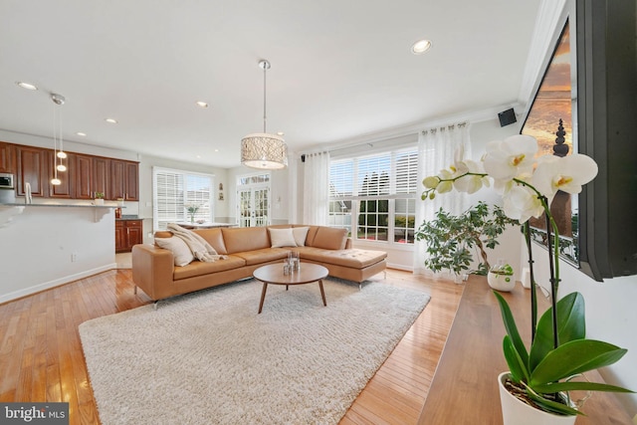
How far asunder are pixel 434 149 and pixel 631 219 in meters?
3.47

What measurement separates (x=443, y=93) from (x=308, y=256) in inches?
115

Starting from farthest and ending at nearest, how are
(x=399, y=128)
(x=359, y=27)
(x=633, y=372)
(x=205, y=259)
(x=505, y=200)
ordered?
(x=399, y=128), (x=205, y=259), (x=359, y=27), (x=633, y=372), (x=505, y=200)

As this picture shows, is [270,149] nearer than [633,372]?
No

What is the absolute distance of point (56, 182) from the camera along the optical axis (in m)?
3.43

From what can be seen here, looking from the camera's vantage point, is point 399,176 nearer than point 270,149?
No

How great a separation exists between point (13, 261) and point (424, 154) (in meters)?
5.81

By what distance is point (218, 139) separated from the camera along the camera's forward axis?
4.71 m

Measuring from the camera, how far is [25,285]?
282 centimetres

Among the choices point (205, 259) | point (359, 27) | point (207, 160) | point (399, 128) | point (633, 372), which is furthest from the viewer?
point (207, 160)

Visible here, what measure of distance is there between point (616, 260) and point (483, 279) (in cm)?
159

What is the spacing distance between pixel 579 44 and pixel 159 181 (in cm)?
777

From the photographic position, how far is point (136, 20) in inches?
67.7

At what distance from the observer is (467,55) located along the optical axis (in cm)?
210

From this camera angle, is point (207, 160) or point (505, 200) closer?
point (505, 200)

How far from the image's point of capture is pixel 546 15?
162 centimetres

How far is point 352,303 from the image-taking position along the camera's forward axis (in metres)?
2.63

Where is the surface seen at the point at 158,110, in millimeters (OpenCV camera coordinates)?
(-2403, -1527, 3338)

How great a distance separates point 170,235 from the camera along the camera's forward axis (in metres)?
2.94

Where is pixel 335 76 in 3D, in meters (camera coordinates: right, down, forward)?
(0.19, -1.49, 2.42)

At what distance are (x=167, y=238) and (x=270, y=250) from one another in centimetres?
152

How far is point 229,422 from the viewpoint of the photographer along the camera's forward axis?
3.86 feet

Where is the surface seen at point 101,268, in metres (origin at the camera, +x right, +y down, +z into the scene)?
(-3.75, 0.96, 3.83)
